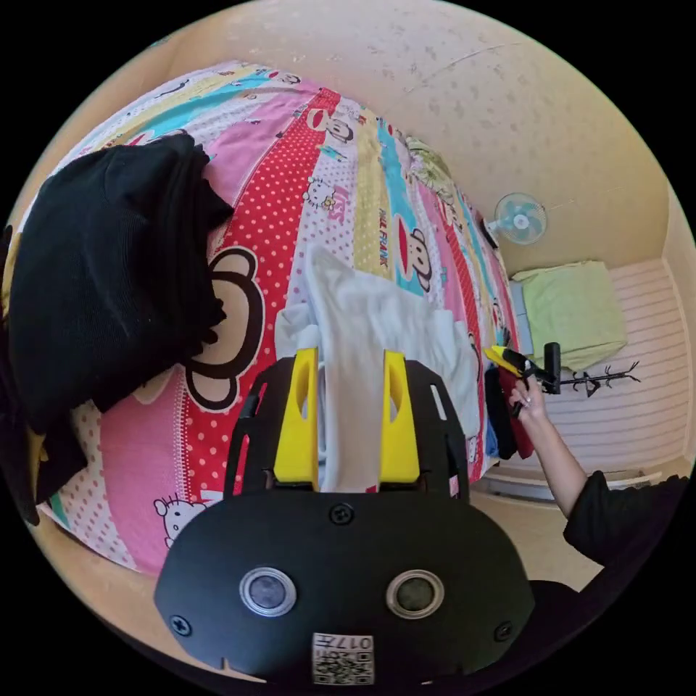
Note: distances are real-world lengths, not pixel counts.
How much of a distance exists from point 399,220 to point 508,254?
1.820m

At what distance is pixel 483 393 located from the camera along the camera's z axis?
59.1 cm

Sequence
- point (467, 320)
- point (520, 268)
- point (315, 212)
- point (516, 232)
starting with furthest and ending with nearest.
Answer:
point (520, 268)
point (516, 232)
point (467, 320)
point (315, 212)

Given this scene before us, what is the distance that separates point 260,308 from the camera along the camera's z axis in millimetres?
233

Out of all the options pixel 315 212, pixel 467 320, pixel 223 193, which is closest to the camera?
pixel 223 193

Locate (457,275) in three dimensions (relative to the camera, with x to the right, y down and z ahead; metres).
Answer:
(0.351, -0.265, 0.598)

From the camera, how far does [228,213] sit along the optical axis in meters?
0.208

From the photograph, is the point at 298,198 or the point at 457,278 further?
the point at 457,278

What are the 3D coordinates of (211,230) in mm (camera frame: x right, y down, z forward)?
(-187, -166, 204)

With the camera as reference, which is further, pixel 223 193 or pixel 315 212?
pixel 315 212

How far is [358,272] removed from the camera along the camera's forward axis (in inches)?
12.35

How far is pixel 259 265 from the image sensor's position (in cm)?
23.7

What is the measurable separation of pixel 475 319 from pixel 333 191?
0.580 m

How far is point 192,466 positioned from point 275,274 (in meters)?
0.252

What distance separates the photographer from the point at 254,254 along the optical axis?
0.769ft

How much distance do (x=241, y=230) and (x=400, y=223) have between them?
0.393 metres

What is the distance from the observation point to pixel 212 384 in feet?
0.632

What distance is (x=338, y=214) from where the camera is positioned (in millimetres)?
332

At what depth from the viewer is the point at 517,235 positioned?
36.47 inches

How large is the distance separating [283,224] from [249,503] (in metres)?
0.333

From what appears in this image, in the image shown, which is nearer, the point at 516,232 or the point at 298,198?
the point at 298,198

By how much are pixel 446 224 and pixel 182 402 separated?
0.955 m

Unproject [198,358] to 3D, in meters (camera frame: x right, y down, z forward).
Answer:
(-0.171, 0.004, 0.190)
